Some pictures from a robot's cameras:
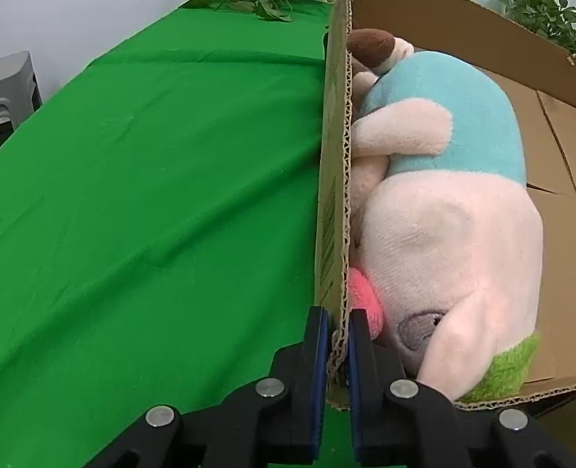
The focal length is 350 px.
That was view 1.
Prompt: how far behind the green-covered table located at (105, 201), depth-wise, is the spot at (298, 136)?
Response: My estimate is 0.082m.

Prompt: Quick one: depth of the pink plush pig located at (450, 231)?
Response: I'd say 0.116m.

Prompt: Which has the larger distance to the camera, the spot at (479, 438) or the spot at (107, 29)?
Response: It would be the spot at (107, 29).

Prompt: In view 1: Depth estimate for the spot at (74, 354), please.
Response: Somewhere near 0.157m.

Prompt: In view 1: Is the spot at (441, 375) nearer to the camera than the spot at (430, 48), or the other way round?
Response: The spot at (441, 375) is closer.

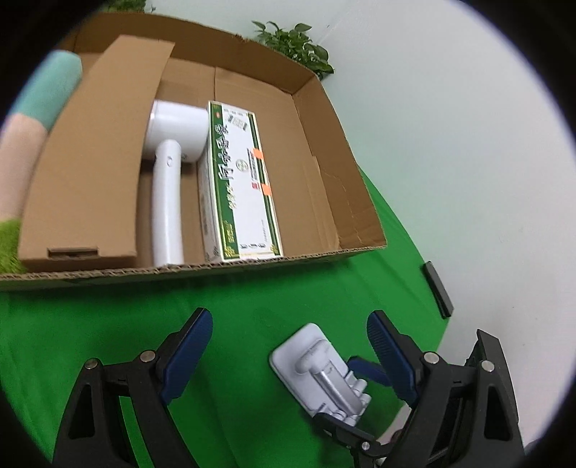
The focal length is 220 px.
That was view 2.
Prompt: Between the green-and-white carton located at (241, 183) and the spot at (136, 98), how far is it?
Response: About 0.126m.

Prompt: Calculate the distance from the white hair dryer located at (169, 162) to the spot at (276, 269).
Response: It's about 0.149m.

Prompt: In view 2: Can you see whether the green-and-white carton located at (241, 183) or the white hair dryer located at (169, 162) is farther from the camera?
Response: The green-and-white carton is further.

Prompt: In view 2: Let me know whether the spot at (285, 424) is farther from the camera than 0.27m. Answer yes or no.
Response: no

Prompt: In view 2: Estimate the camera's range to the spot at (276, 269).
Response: Somewhere near 0.232m.

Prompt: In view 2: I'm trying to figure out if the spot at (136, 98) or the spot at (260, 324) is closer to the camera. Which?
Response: Pretty sure it's the spot at (136, 98).

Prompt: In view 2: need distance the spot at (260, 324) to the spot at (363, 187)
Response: I get 0.215m.

